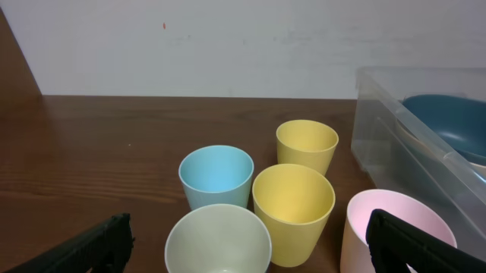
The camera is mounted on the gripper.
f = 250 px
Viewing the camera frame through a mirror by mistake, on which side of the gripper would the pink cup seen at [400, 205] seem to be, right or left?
left
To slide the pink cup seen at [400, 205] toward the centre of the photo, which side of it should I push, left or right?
right
